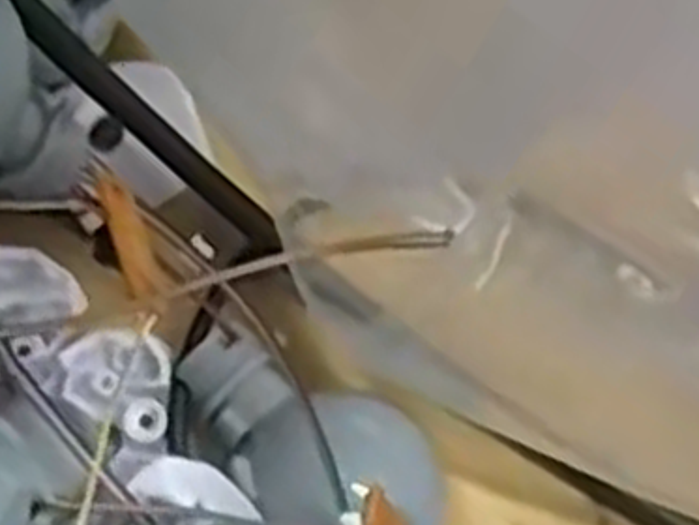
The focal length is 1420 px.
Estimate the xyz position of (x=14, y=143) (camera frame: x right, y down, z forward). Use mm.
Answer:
(-54, -19, 223)

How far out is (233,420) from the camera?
0.252m

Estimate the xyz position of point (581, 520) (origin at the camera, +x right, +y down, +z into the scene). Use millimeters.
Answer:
(44, 49, 281)

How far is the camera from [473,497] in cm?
27.3

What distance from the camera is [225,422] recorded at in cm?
25.2

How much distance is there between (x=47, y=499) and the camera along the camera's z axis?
8.04 inches

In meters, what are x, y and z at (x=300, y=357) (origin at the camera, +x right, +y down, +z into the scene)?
(-0.009, 0.017, 0.259)

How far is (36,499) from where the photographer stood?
0.203 metres

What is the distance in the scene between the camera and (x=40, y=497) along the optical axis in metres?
0.203

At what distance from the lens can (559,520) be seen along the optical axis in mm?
277

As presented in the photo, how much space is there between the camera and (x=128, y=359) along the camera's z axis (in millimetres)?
261

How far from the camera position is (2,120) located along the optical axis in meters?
0.220
